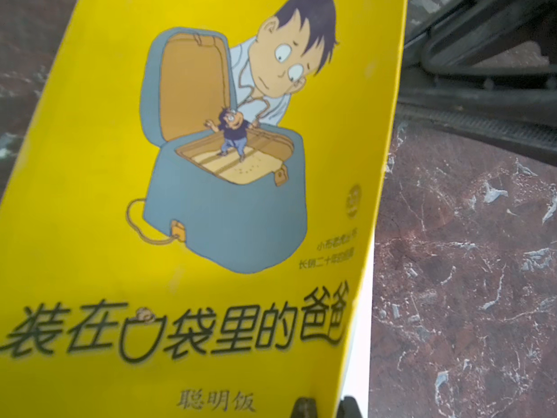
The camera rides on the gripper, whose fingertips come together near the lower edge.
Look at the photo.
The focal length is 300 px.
Question: By how much, and which way, is the yellow cover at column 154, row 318 off to the side of the gripper? Write numbers in words.
Answer: Six centimetres left

Question: fingertips to the yellow cover, forward component along the approach axis only? Write numbers in words.
Answer: Two centimetres

